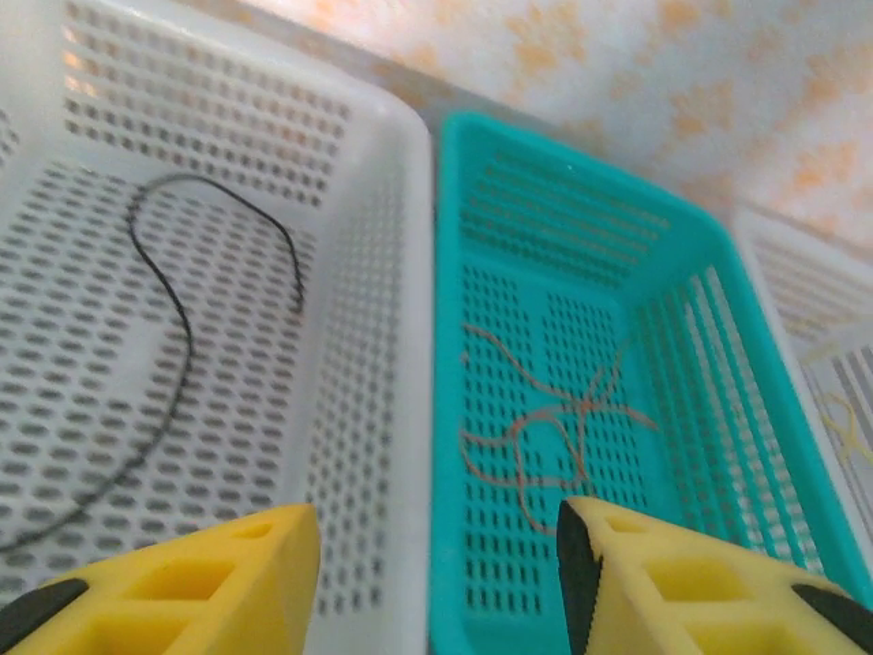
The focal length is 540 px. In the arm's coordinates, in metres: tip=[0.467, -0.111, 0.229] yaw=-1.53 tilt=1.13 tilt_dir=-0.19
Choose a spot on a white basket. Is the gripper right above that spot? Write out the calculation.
White basket: at (307, 405)
Where the gripper would land: (242, 642)
Offset right in the picture ≈ 0.012 m
Offset up in the picture ≈ 0.121 m
Picture right, in the arm's axes = (cos(yaw), sin(yaw)) = (cos(-1.53), sin(-1.53)) = (0.041, -0.999)
Picture up, in the arm's axes = (-sin(yaw), cos(yaw)) = (0.999, 0.041)
Move = offset right · picture right + offset up · picture up = 0.012 · (0.041, -0.999) + 0.121 · (0.999, 0.041) = (0.121, -0.007) m
Target = tip + move = (0.467, -0.111) + (0.121, -0.007) = (0.588, -0.118) m
Length of the move = √(0.121² + (-0.007)²) = 0.121 m
Lined up (within 0.02 m)? 0.121 ≥ 0.02, so no
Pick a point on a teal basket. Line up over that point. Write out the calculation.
Teal basket: at (570, 259)
Where the gripper would land: (242, 642)
Offset right in the picture ≈ 0.210 m
Offset up in the picture ≈ 0.294 m
Picture right, in the arm's axes = (cos(yaw), sin(yaw)) = (cos(-1.53), sin(-1.53)) = (0.041, -0.999)
Picture up, in the arm's axes = (-sin(yaw), cos(yaw)) = (0.999, 0.041)
Move = offset right · picture right + offset up · picture up = 0.210 · (0.041, -0.999) + 0.294 · (0.999, 0.041) = (0.302, -0.198) m
Target = tip + move = (0.467, -0.111) + (0.302, -0.198) = (0.769, -0.309) m
Length of the move = √(0.302² + (-0.198)²) = 0.361 m
Lined up before moving (within 0.02 m)? 0.361 ≥ 0.02, so no
